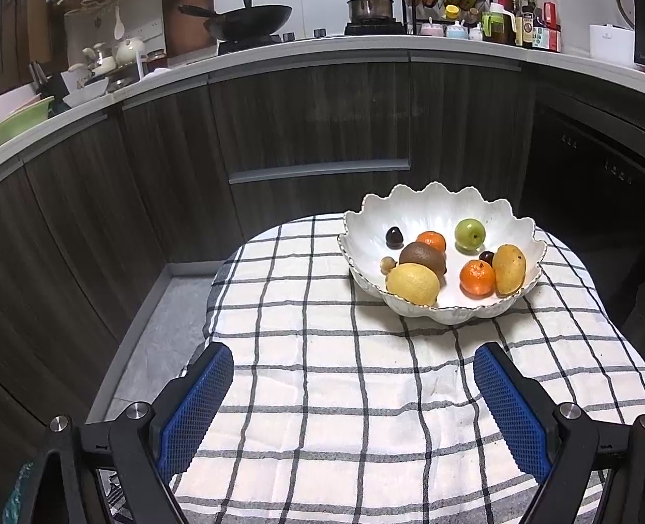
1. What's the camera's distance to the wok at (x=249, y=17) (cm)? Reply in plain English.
Its depth is about 80.7 centimetres.
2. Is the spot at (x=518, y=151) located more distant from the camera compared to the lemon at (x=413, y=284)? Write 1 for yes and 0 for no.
1
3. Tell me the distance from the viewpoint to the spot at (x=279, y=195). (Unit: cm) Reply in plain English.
103.1 centimetres, roughly.
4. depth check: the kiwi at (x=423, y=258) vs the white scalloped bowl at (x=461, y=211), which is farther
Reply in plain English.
I'd go with the white scalloped bowl.
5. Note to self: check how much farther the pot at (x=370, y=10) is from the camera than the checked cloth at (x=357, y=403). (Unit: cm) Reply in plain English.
Something like 52.8 centimetres.
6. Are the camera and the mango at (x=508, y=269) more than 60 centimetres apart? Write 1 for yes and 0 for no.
0
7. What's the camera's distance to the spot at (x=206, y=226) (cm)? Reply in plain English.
111.9 centimetres or so.
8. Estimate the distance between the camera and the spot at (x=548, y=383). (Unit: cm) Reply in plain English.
Approximately 26.5 centimetres.
